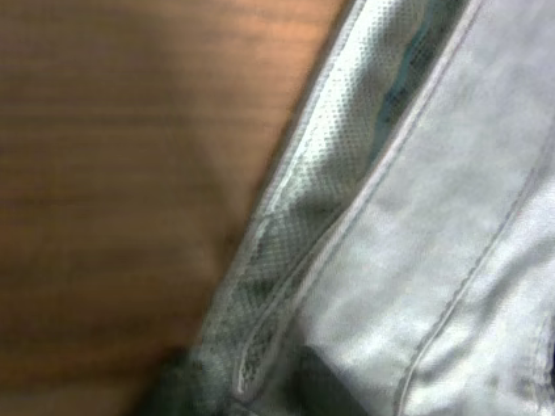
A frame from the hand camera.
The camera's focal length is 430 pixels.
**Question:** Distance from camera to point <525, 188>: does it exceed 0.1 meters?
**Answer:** yes

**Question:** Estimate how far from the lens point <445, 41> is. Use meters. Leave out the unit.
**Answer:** 0.133

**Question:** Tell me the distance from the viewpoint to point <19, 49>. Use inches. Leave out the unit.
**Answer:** 2.9

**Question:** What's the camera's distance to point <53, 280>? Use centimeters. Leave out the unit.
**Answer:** 8.0

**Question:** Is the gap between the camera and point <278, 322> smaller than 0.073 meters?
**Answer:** no

